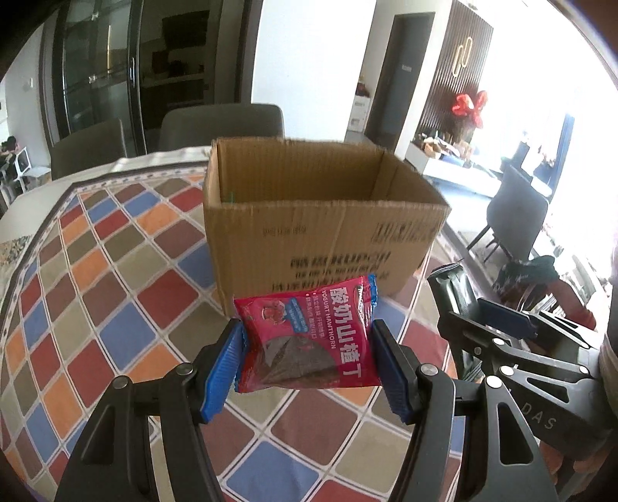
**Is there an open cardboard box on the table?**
Yes, an open cardboard box stands on the table.

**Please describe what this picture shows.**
A black gripper with blue pads holds a pink and red snack packet in front of an open cardboard box on a table covered with a multicoloured diamond-patterned cloth, while a second gripper is visible at the right.

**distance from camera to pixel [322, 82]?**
1.05 m

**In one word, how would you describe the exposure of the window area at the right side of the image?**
Overexposed

